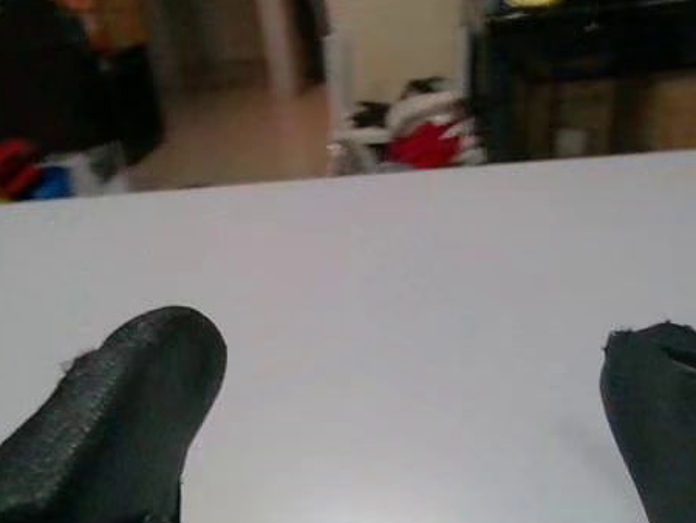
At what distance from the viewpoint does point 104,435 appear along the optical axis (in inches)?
2.59

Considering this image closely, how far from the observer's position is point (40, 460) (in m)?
0.062

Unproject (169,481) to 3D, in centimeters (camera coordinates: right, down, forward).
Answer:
(-2.3, 2.9, 8.2)

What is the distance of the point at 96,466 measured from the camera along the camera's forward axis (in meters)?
0.064

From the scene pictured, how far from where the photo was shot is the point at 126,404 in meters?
0.070

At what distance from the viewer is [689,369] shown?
78 millimetres

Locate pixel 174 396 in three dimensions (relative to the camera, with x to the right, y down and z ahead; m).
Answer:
(-0.023, 0.018, 0.083)

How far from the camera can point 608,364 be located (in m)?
0.100

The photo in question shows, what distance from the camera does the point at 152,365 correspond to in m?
0.078

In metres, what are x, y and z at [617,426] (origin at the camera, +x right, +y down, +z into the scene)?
(0.042, 0.026, 0.097)

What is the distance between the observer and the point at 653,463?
0.085 metres

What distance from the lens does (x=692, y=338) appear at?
0.085m
